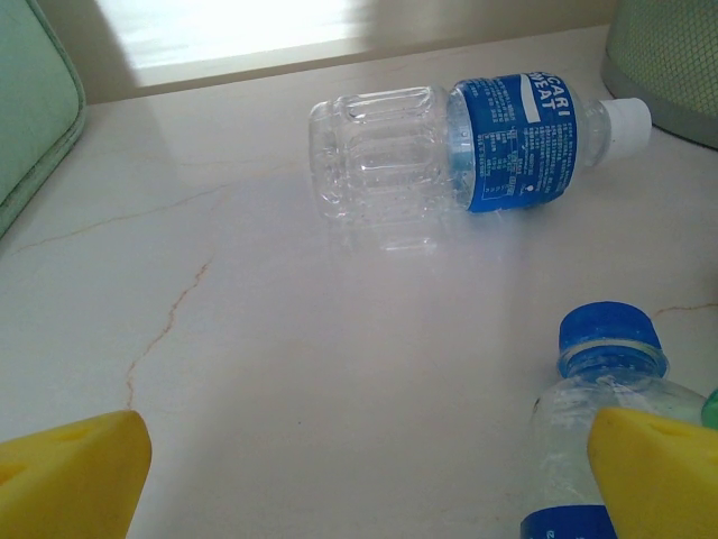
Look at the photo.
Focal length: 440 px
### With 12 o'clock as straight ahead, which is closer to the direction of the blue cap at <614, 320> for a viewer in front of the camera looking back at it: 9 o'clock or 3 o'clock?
9 o'clock

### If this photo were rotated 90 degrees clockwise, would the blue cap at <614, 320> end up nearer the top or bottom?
bottom

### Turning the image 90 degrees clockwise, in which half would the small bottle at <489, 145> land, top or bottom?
bottom

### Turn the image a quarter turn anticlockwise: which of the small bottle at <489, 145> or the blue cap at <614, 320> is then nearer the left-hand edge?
the small bottle

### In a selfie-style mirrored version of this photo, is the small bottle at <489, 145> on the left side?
yes

